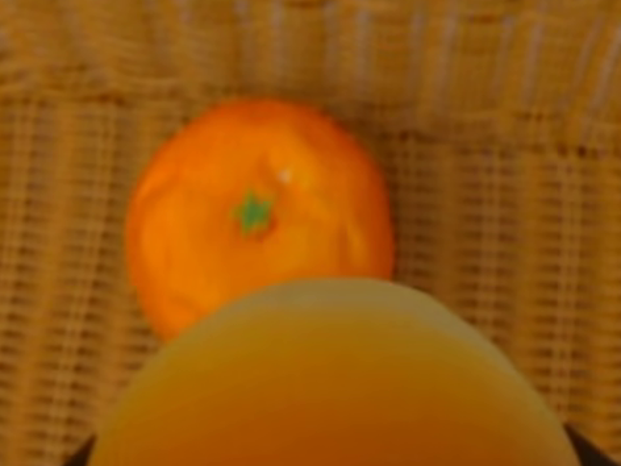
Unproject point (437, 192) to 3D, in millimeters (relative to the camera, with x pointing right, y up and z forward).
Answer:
(40, 13, 252)

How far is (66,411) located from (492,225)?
0.478 feet

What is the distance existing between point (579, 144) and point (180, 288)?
0.134 meters

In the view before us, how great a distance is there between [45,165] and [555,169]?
0.166m

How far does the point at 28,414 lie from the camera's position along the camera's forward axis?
0.245 metres

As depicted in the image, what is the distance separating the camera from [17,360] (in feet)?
0.823

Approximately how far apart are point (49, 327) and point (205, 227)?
8.5 cm

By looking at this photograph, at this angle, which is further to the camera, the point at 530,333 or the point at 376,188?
the point at 530,333

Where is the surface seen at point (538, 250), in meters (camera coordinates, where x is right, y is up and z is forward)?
(0.071, -0.006, 0.250)

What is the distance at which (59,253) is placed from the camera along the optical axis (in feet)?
0.850

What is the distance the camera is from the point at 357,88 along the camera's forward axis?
250mm

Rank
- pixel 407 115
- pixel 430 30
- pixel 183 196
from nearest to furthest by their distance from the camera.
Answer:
1. pixel 183 196
2. pixel 430 30
3. pixel 407 115

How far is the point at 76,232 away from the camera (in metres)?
0.260

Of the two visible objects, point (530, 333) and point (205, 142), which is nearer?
point (205, 142)

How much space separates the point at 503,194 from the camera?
9.93 inches

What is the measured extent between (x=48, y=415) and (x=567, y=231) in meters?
0.172

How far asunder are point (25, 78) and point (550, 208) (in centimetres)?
17.3

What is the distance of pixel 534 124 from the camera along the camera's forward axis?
0.250m

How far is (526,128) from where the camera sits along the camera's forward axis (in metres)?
0.251

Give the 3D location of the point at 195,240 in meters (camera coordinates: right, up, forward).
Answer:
(-0.029, -0.002, 0.201)

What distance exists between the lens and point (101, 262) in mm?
257

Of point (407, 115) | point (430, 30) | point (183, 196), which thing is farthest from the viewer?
point (407, 115)

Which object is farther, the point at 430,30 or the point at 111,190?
the point at 111,190
